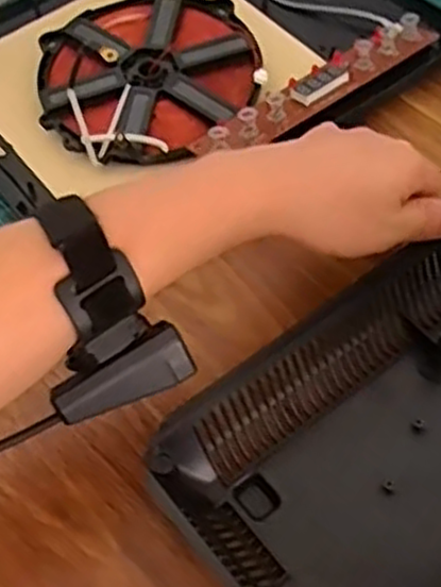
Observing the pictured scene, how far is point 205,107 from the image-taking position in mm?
569

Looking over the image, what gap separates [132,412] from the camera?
455 mm

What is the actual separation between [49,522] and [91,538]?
0.026 m

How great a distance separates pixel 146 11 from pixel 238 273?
0.244 meters

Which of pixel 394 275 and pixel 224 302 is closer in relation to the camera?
pixel 394 275

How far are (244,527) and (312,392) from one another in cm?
8.3

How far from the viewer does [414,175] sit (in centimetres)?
41.6

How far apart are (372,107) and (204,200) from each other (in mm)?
252

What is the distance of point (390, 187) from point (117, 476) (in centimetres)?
21.3

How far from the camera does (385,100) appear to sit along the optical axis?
573 mm

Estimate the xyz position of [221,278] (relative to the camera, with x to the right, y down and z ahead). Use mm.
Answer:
(1, -10, 497)

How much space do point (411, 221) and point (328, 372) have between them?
0.302ft

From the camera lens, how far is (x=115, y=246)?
34.8 centimetres

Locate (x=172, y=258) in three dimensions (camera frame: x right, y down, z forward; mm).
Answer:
(-22, -16, 363)

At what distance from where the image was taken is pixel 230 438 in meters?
0.417

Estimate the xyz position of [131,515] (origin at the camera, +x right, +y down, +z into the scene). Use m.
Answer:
(-0.048, 0.120, 0.424)

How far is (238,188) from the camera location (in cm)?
36.8

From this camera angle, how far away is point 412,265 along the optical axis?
0.445 meters

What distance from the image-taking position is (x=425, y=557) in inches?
15.38

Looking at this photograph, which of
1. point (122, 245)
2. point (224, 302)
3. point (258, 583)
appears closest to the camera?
point (122, 245)

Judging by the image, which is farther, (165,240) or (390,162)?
(390,162)

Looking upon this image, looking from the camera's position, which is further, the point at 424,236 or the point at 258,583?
the point at 424,236

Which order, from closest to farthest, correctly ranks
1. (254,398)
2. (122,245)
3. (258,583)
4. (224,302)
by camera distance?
(122,245) → (258,583) → (254,398) → (224,302)
